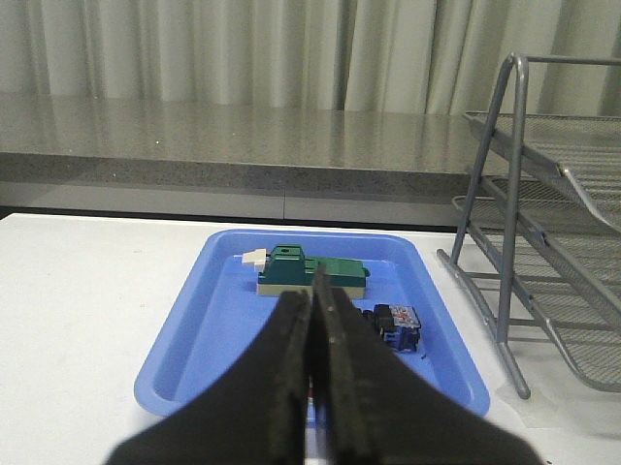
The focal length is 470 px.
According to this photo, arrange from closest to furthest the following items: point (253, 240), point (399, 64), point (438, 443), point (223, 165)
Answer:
point (438, 443)
point (253, 240)
point (223, 165)
point (399, 64)

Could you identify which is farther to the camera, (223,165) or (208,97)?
(208,97)

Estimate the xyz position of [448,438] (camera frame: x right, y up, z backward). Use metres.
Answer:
(0.018, -0.029, -0.061)

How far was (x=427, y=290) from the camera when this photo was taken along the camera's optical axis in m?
0.51

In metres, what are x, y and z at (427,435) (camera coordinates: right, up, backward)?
(0.015, -0.029, -0.062)

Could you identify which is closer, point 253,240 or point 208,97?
point 253,240

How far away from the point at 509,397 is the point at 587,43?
1.21 metres

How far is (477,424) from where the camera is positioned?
65 millimetres

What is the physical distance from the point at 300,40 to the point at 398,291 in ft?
3.10

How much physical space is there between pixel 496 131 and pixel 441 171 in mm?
221

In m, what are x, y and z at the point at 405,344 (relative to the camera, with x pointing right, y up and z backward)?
(0.087, -0.124, -0.445)

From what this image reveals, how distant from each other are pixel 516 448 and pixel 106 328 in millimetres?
476

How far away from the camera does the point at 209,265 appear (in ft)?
1.81

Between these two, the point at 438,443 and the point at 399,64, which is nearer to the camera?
the point at 438,443

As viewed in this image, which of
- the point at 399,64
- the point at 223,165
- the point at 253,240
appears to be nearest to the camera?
the point at 253,240

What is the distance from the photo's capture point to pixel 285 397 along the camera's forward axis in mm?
73

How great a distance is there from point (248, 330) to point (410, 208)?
0.36 m

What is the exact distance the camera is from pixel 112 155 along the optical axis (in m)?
0.72

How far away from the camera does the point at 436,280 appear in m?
0.59

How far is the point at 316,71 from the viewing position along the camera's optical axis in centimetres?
131.3

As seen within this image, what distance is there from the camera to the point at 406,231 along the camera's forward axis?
74.4 centimetres

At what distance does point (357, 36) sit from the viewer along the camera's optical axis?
126.9cm

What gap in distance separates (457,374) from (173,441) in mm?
369
